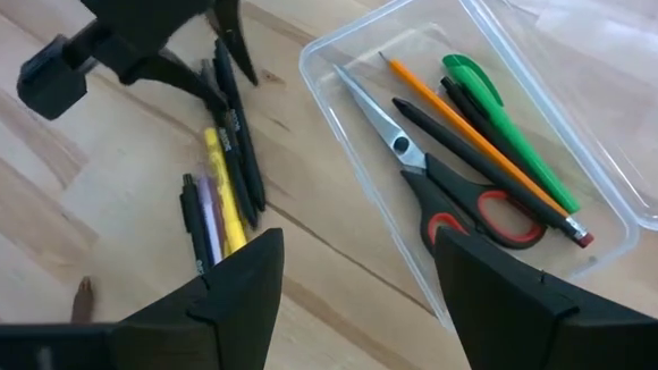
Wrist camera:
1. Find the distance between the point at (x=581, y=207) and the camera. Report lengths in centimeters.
24.3
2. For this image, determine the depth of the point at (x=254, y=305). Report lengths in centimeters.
7.5
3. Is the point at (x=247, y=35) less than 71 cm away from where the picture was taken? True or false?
True
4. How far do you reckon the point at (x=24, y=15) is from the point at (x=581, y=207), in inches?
18.9
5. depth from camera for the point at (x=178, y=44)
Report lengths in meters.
0.306
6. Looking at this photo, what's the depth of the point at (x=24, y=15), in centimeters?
33.0
